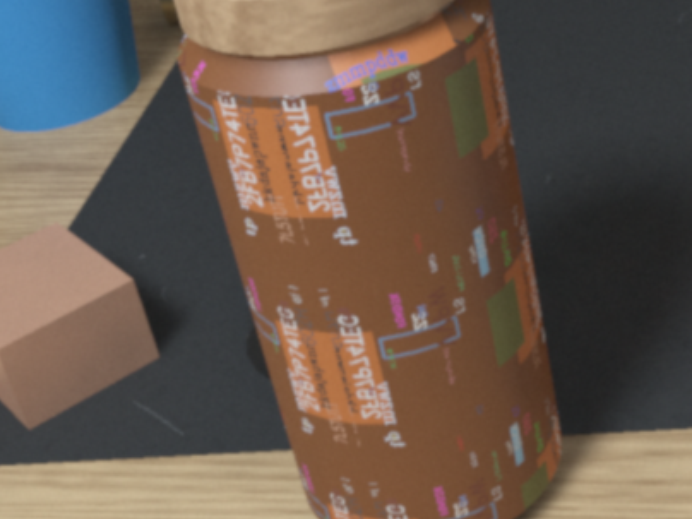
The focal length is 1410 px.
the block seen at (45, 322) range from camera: 15 inches
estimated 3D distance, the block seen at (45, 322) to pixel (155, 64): 9 inches
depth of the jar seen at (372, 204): 10 inches
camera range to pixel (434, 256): 11 inches
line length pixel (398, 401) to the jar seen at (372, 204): 2 inches
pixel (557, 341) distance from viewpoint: 15 inches
